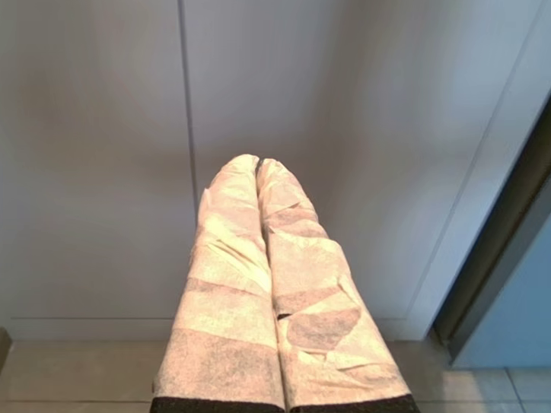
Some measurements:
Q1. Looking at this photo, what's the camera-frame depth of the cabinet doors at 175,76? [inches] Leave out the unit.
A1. 27

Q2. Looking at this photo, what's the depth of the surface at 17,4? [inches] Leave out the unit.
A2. 23

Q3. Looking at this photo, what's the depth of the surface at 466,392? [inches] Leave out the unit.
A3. 47

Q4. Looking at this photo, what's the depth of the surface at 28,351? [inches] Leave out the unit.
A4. 47

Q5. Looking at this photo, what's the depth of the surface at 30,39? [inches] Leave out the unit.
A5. 25

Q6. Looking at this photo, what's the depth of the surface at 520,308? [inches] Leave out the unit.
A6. 41

